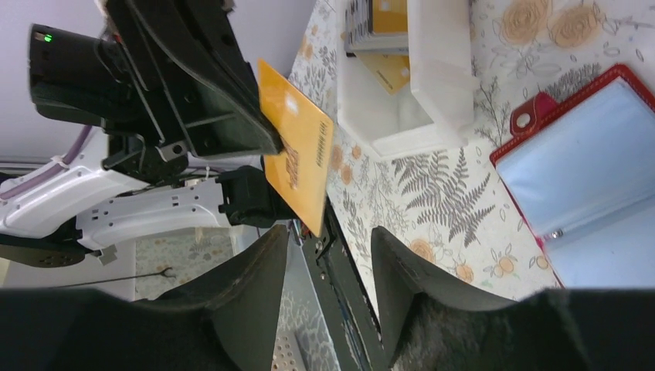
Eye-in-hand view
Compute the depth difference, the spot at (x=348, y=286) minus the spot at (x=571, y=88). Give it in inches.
9.6 in
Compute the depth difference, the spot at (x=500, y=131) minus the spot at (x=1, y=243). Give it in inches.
-3.6 in
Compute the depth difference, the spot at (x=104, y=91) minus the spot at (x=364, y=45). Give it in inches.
-3.1 in
